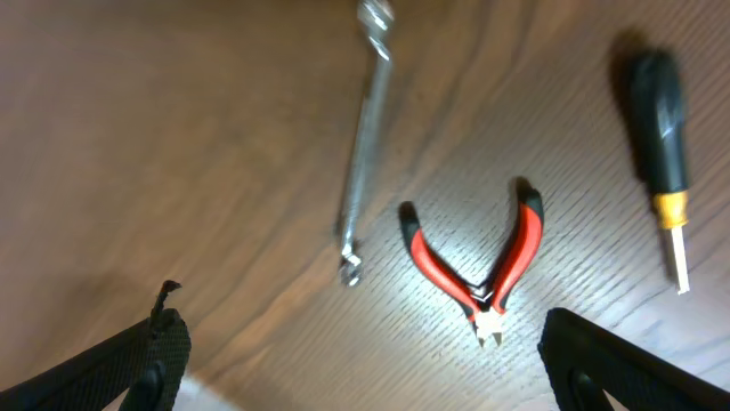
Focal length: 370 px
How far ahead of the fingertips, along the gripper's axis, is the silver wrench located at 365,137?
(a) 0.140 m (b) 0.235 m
(a)
